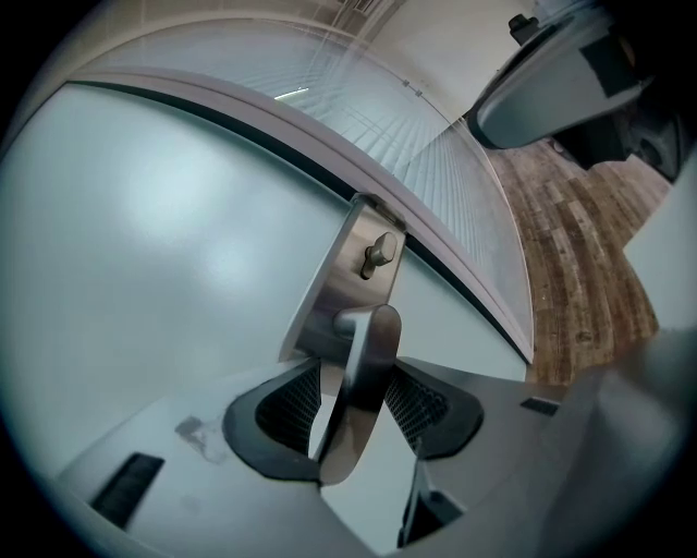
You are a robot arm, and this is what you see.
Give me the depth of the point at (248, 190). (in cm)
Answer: ~13.1 cm.
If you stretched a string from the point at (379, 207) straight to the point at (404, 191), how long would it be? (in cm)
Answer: ~5.8 cm.
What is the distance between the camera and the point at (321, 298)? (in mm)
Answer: ~117 mm.
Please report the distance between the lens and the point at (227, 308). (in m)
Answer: ~0.106 m.
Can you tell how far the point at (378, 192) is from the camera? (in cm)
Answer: ~16.7 cm.
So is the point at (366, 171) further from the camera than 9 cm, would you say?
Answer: Yes.
